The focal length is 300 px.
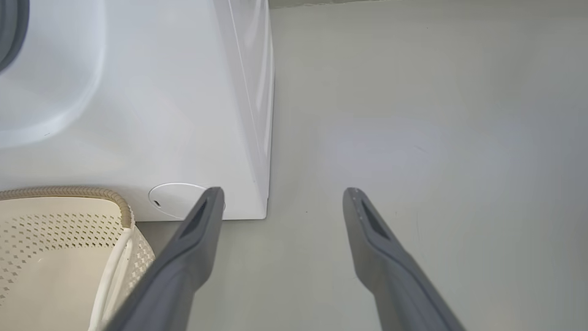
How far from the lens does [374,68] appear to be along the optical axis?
69.0cm

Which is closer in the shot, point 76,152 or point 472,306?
point 76,152

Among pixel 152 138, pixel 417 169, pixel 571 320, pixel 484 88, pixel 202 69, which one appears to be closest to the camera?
pixel 202 69

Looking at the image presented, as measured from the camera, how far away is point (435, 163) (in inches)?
20.35

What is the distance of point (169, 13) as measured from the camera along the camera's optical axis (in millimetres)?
200

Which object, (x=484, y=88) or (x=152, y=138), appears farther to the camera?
(x=484, y=88)

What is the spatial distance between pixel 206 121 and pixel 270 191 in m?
0.234

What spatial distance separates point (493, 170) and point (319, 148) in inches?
11.17

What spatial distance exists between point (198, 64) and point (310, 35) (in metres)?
0.624

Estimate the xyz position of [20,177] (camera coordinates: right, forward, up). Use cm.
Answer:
(-35.3, 35.6, -1.7)

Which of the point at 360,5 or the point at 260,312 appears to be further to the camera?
the point at 360,5

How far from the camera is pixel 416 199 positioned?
0.478m

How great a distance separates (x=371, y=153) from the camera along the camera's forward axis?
0.539 meters

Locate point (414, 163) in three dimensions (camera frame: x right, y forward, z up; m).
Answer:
(0.204, 0.520, 0.003)

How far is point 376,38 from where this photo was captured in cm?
76.7

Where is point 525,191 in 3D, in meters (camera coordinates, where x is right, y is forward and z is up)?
(0.353, 0.474, -0.039)

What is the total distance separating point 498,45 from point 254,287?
0.765m

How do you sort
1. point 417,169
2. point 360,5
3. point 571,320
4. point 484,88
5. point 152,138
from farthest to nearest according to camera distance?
point 360,5, point 484,88, point 417,169, point 571,320, point 152,138

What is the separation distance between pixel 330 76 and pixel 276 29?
0.853 ft

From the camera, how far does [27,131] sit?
30.3 cm

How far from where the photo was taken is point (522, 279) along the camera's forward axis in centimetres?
39.7

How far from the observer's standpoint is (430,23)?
79.3cm

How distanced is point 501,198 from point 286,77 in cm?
46.7
